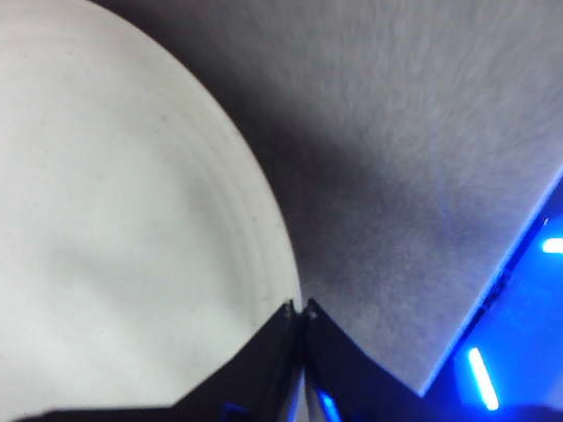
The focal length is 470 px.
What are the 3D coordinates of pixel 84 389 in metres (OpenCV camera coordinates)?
(-0.077, 0.070, 0.189)

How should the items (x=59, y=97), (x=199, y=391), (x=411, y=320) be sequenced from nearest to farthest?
(x=199, y=391), (x=59, y=97), (x=411, y=320)

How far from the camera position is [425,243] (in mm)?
188

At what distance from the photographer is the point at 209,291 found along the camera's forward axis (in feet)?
0.55

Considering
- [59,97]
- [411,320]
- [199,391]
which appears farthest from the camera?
[411,320]

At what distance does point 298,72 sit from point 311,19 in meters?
0.02

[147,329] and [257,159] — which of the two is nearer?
[147,329]

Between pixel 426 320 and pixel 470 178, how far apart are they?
59 millimetres

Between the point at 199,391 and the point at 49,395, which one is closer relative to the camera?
the point at 199,391

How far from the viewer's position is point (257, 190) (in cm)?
14.5

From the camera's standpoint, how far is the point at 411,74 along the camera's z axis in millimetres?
186

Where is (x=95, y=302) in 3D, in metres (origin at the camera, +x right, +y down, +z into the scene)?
(-0.071, 0.035, 0.186)

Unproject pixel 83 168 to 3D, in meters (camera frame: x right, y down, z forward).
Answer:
(-0.072, -0.015, 0.177)

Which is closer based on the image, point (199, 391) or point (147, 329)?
point (199, 391)

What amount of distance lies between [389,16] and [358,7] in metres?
0.01

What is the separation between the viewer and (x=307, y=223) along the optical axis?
19.8 cm

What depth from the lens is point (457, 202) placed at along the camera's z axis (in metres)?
0.18

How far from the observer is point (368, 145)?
19.1 cm

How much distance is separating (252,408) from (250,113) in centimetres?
14.5

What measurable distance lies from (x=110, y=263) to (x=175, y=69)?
8.1cm

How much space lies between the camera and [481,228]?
183 mm

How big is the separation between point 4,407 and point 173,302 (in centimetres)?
8.9

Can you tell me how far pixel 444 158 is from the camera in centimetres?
18.5
